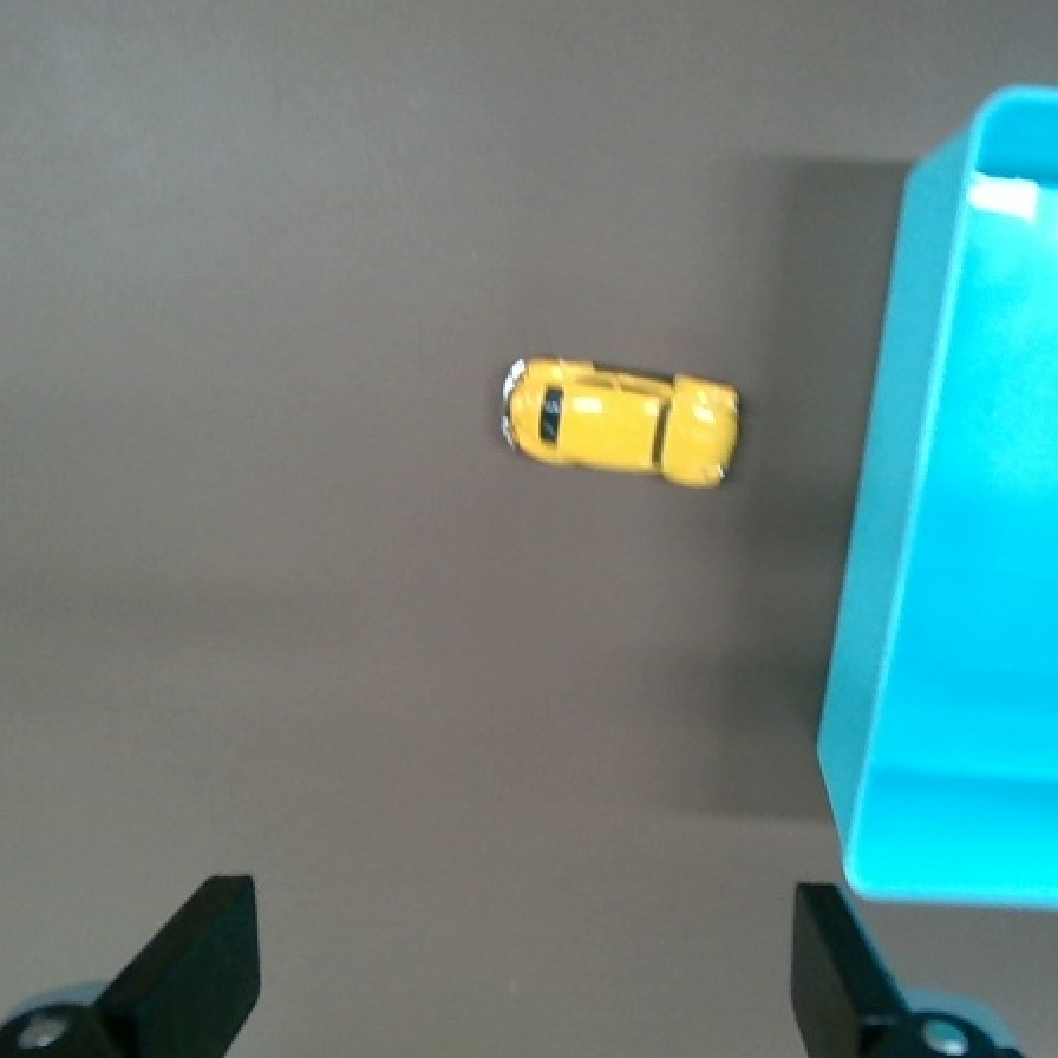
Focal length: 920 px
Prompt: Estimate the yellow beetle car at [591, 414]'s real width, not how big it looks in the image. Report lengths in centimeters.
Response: 5

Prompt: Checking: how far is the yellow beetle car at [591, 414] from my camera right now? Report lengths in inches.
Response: 16

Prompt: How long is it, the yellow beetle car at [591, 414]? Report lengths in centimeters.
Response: 11

